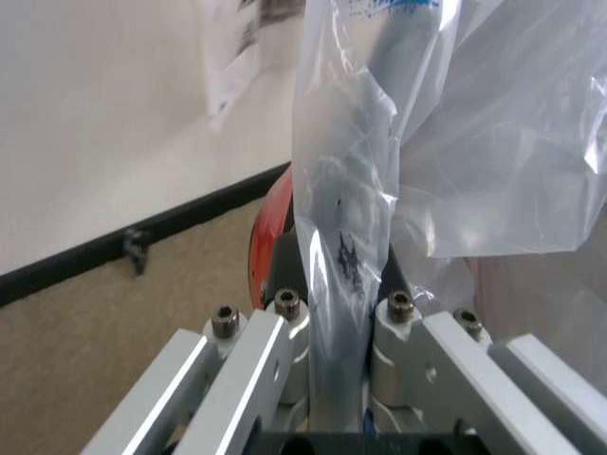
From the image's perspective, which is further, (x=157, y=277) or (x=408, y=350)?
(x=157, y=277)

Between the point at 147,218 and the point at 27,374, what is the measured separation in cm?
23.6

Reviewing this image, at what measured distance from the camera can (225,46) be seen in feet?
1.140

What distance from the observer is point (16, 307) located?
48.8cm

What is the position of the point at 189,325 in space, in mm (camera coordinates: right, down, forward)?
(-189, 121, 514)

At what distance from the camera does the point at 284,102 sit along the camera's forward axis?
518 millimetres

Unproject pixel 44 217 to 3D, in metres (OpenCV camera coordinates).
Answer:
(-0.368, -0.012, 0.435)

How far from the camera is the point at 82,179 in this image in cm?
42.8

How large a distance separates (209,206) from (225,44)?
27.5 cm

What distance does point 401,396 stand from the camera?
0.092 metres

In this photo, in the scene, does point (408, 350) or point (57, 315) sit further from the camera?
point (57, 315)

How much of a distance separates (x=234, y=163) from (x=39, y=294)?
1.169 feet

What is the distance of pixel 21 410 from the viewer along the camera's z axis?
17.06 inches

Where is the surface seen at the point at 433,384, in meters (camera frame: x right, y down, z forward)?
(0.032, 0.028, 0.075)

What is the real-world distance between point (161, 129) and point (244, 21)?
0.577 feet

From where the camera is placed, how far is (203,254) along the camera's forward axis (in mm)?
568

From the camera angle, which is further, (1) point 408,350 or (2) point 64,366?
(2) point 64,366

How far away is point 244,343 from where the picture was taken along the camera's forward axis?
0.075 meters

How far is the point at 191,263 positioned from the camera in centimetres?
55.8

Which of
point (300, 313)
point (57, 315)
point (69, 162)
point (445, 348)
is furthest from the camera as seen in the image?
point (57, 315)

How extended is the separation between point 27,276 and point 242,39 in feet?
1.429

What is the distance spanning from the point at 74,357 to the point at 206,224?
258 mm

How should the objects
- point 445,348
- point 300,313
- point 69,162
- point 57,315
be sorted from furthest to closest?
1. point 57,315
2. point 69,162
3. point 300,313
4. point 445,348
